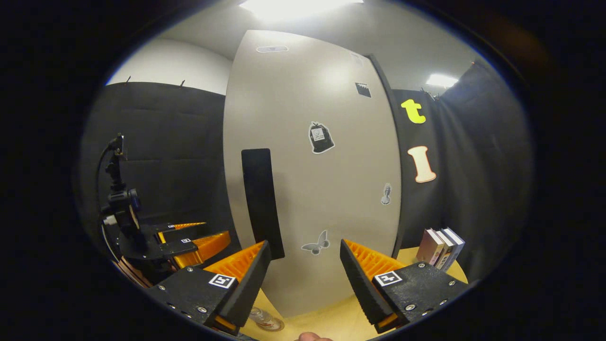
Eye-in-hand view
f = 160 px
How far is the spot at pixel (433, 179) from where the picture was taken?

75.9 cm.

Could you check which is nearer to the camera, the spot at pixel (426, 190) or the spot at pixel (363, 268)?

The spot at pixel (363, 268).

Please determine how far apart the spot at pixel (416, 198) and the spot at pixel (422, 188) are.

9.0 cm.

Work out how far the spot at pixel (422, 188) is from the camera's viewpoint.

78.2 cm.

